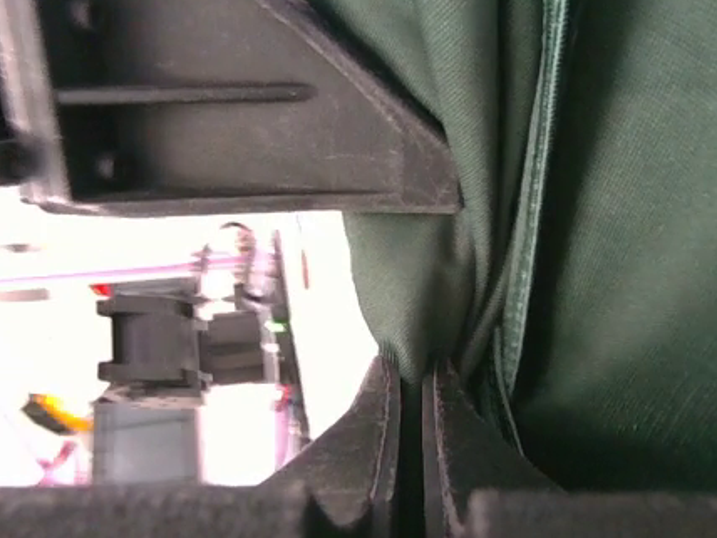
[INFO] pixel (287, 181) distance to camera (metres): 0.134
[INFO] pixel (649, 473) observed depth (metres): 0.095
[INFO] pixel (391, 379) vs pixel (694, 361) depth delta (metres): 0.039
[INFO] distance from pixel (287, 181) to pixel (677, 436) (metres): 0.085
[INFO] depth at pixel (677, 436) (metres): 0.089
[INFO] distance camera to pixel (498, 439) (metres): 0.093
